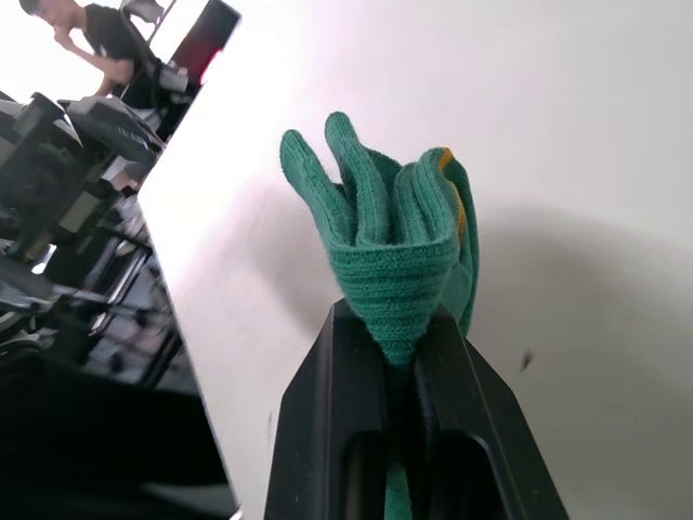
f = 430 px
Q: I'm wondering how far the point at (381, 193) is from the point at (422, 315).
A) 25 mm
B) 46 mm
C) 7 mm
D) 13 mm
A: A) 25 mm
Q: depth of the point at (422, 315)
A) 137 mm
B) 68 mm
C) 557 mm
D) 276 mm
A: B) 68 mm
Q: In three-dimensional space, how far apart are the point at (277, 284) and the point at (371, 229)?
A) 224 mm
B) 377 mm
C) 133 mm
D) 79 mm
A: A) 224 mm
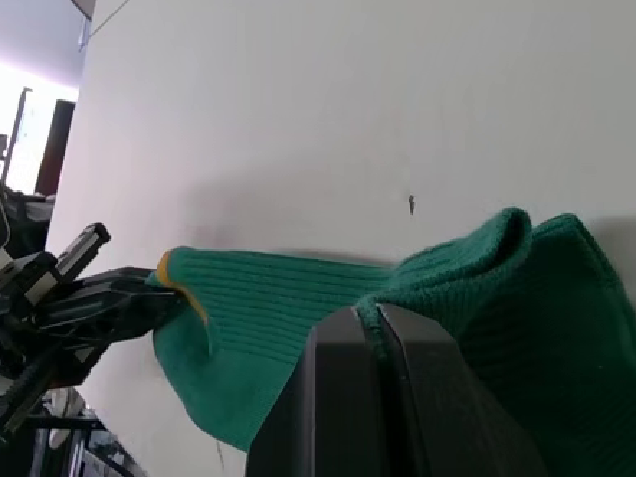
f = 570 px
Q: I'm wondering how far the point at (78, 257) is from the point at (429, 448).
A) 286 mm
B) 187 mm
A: A) 286 mm
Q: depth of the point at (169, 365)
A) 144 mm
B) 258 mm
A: B) 258 mm
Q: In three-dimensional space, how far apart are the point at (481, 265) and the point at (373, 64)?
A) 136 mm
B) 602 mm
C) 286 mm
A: A) 136 mm
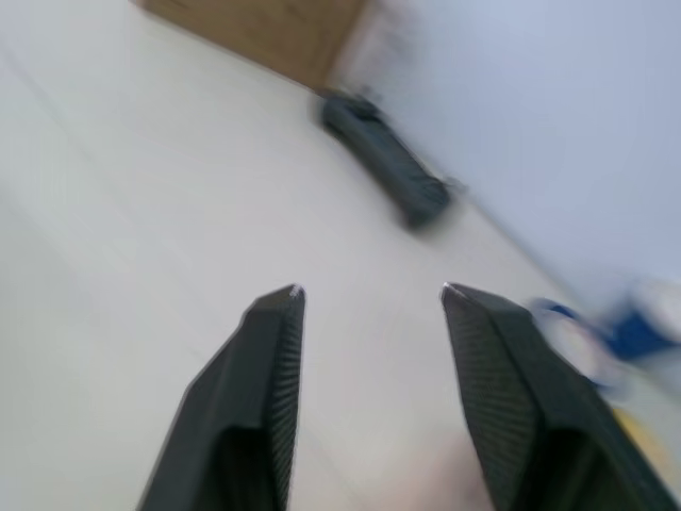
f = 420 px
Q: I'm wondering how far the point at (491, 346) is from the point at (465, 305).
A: 14 mm
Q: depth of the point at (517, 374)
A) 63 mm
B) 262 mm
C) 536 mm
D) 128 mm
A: A) 63 mm
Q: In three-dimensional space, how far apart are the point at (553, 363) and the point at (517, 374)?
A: 7 mm
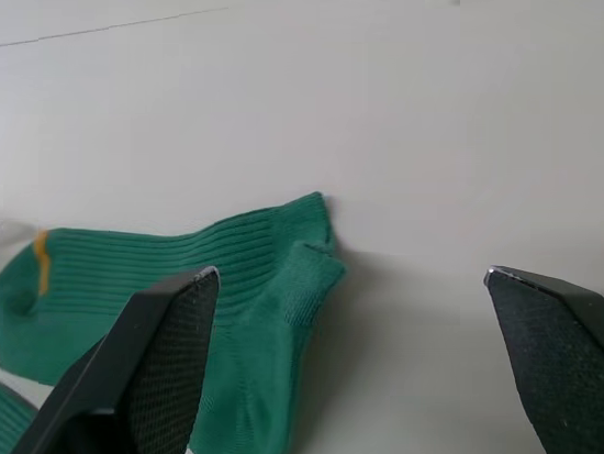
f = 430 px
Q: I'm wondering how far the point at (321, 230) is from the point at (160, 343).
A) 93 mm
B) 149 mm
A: A) 93 mm
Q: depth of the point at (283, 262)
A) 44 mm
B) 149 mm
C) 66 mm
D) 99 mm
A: B) 149 mm
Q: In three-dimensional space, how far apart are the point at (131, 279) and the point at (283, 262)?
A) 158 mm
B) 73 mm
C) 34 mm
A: B) 73 mm
